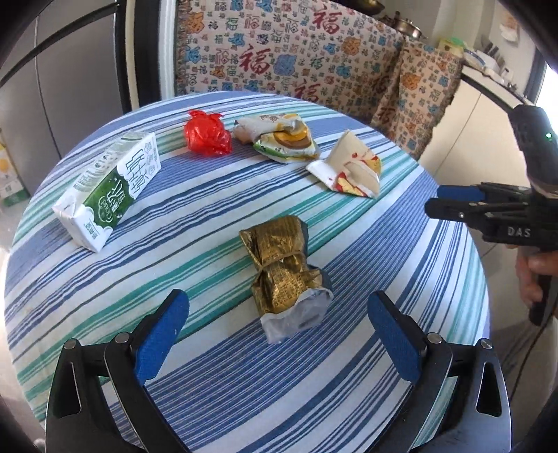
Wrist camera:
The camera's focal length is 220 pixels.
The distance between the lens and pixel [246, 209] is 19.3 centimetres.
The camera sees pixel [328, 246] at a depth of 18.4 centimetres.
From the viewpoint of this photo, pixel [286, 77] is 68.8 centimetres away.
Looking through the camera, pixel [334, 167] is about 24.7 centimetres away.
In this image, the depth of pixel [210, 56] is roughly 54.7 centimetres.
